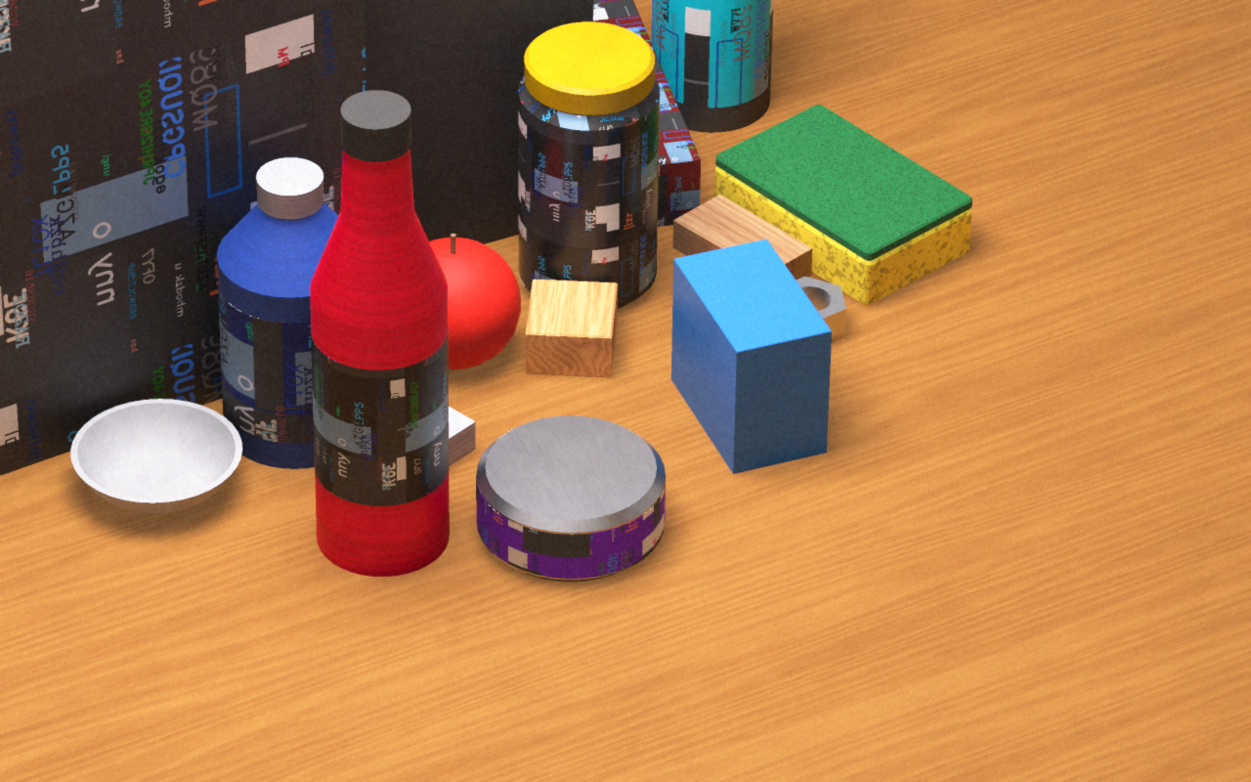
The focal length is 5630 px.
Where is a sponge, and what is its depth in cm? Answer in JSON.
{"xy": [848, 201], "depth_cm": 269.9}
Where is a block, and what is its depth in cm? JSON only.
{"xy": [571, 328], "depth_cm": 262.8}
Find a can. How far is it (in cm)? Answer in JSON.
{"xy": [570, 499], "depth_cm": 250.6}
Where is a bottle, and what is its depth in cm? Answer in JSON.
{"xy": [273, 313], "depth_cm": 252.7}
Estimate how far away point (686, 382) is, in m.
2.62
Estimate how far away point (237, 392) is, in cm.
256.6
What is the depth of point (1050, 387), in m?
2.64
